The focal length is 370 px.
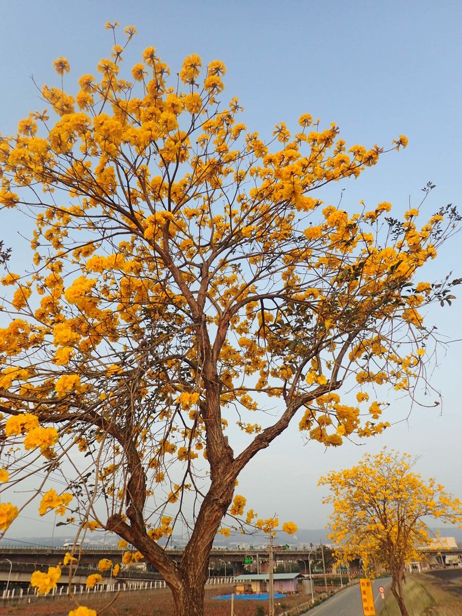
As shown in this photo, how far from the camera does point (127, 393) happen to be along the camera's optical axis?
2633mm

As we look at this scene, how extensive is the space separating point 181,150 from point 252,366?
2553mm

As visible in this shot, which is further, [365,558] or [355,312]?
[365,558]

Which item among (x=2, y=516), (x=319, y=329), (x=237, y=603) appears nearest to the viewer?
(x=2, y=516)

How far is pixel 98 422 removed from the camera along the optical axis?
2582mm

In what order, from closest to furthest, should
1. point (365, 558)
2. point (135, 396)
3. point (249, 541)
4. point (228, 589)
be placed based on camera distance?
point (135, 396) < point (249, 541) < point (365, 558) < point (228, 589)

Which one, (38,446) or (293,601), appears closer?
(38,446)

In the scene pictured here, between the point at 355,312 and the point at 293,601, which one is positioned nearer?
the point at 355,312

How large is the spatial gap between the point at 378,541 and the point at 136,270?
15.0 metres

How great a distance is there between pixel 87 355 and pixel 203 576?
170cm

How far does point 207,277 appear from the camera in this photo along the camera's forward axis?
3793mm

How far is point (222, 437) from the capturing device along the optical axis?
297cm

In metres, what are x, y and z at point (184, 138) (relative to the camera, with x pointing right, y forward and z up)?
(-0.43, 3.47, 1.57)

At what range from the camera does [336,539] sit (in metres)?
14.9

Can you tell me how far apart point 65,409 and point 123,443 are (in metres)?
0.48

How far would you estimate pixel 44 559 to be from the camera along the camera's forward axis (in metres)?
27.3

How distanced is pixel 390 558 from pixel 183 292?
511 inches

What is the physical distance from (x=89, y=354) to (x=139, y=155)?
1.95 m

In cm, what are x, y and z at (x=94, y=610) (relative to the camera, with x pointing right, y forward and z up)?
(-59, 162, -131)

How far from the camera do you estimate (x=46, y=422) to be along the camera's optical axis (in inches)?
96.6

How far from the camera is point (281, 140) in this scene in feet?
13.5

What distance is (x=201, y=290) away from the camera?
3.69 m

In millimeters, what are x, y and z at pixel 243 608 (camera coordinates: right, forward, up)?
(761, 23094, -18553)
